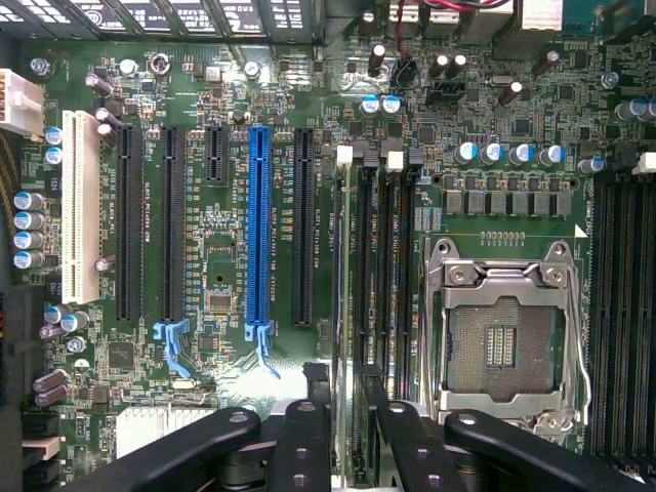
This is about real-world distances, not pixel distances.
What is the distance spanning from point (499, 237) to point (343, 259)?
75 mm

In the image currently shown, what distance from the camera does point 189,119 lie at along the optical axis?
7.45 inches

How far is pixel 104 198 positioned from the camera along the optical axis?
0.19 m

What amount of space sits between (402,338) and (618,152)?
12.9 cm

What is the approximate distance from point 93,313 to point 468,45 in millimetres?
219

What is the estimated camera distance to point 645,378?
192 millimetres

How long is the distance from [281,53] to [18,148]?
0.13 metres

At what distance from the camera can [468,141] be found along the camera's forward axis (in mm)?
183

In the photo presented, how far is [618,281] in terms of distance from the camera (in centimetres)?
18.9

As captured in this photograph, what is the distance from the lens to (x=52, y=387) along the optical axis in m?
0.19

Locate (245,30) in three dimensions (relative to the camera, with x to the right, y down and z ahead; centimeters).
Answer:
(-3.6, -9.8, 17.9)

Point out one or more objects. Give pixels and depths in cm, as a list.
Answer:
- green motherboard (220, 267): 19.1 cm
- square silver processor socket (501, 329): 19.0 cm
- thin green ram stick (349, 308): 19.1 cm

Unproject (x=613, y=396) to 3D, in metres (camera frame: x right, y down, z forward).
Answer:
(0.137, 0.070, 0.191)

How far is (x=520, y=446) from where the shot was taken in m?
0.09

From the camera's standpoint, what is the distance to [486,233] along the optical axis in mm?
191
